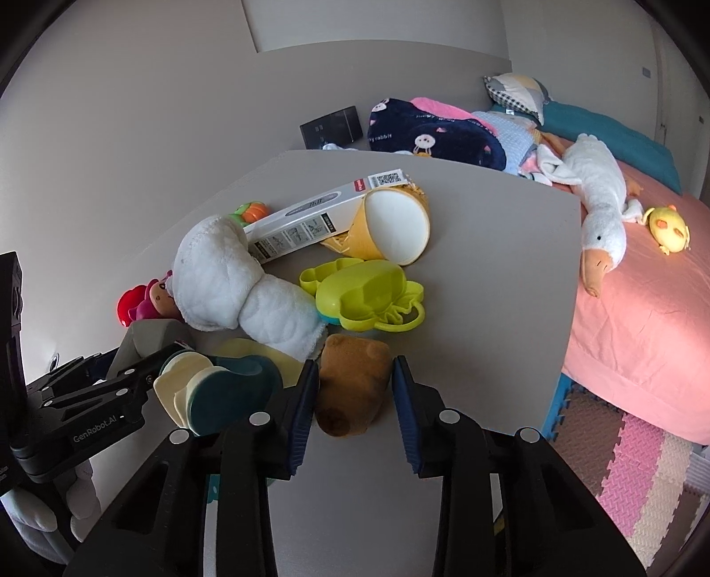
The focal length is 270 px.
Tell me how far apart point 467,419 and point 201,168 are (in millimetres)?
472

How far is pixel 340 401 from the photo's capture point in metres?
0.10

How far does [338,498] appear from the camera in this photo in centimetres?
9.8

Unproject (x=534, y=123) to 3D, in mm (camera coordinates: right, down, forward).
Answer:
(984, -959, 1020)

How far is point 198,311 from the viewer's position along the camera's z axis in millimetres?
138

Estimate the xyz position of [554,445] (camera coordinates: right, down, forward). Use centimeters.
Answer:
(63.8, 47.1, 59.8)

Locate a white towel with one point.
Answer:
[235,280]

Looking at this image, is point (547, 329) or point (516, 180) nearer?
point (547, 329)

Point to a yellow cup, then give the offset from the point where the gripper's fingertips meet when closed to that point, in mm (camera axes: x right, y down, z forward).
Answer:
(395, 227), offset (25, -83, 44)

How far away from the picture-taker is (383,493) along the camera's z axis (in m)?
0.10

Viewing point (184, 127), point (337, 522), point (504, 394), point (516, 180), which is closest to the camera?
point (337, 522)

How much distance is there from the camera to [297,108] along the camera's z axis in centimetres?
43.5

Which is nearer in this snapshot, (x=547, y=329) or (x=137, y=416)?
(x=137, y=416)

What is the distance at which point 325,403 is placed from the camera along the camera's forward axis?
0.347 feet

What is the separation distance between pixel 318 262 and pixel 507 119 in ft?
4.75

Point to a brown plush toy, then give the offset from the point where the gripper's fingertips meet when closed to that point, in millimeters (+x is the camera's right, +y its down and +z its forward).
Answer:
(351, 382), offset (-3, -2, -21)

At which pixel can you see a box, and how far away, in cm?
[306, 222], 18.8 cm

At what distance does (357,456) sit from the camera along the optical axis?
0.363 feet

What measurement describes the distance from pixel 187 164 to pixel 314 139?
27.0cm

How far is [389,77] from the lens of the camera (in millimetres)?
570

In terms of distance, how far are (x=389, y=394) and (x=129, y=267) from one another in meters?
0.41
